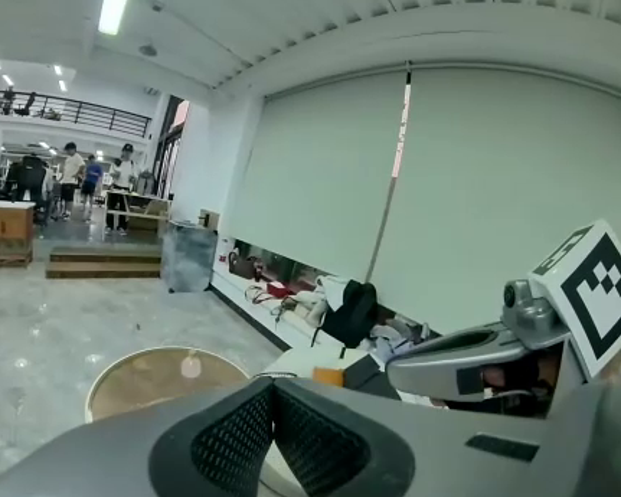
> Point to any table, then give the depth in feet.
(130, 382), 1.9 ft
> What's the camera's distance to the surface at (127, 260) (feet)?
7.5
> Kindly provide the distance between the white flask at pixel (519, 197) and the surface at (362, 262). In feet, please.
White flask not visible.
> Could you figure out which of the surface at (221, 231) and the surface at (170, 247) is farther away?
surface at (221, 231)
